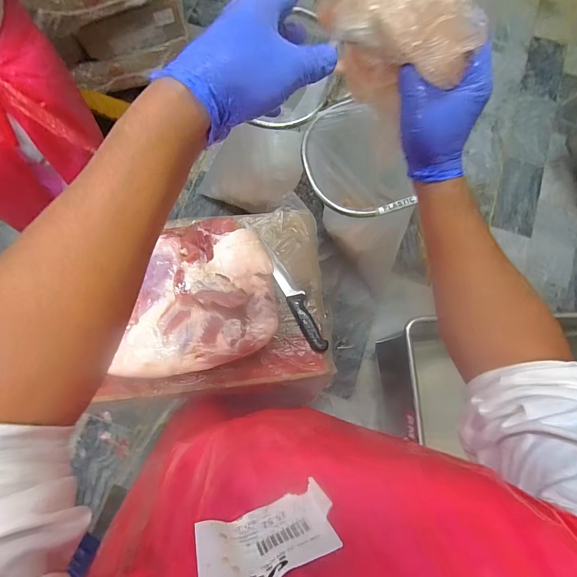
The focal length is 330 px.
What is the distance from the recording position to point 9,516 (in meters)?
0.162

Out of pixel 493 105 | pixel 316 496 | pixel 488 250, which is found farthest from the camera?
pixel 493 105

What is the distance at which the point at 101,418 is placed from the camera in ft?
4.532

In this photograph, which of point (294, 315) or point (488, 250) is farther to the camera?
point (294, 315)

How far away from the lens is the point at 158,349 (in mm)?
578

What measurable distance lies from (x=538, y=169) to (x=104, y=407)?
87.45 inches

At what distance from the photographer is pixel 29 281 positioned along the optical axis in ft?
0.595

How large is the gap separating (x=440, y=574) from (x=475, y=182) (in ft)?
5.849

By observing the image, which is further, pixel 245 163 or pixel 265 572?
pixel 245 163

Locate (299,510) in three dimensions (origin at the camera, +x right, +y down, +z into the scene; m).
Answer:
(0.007, 0.145, 0.218)

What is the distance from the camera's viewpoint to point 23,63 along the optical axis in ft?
2.095

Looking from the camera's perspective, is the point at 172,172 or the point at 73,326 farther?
the point at 172,172

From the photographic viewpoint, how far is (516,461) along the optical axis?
0.906ft

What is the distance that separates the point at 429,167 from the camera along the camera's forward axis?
0.348 m

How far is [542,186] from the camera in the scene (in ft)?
5.252

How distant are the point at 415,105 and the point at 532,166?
1.655 metres

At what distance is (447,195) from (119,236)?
306 mm

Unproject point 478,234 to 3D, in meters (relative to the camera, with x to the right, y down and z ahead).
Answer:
(0.195, -0.055, 0.343)

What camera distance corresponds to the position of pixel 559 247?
5.027ft

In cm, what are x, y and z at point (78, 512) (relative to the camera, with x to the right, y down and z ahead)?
(-12.5, 13.3, 19.9)

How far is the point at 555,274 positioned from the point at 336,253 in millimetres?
1001

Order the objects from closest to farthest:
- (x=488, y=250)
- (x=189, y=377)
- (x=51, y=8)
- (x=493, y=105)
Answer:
1. (x=488, y=250)
2. (x=189, y=377)
3. (x=51, y=8)
4. (x=493, y=105)

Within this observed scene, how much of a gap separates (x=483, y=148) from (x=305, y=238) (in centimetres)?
135.8
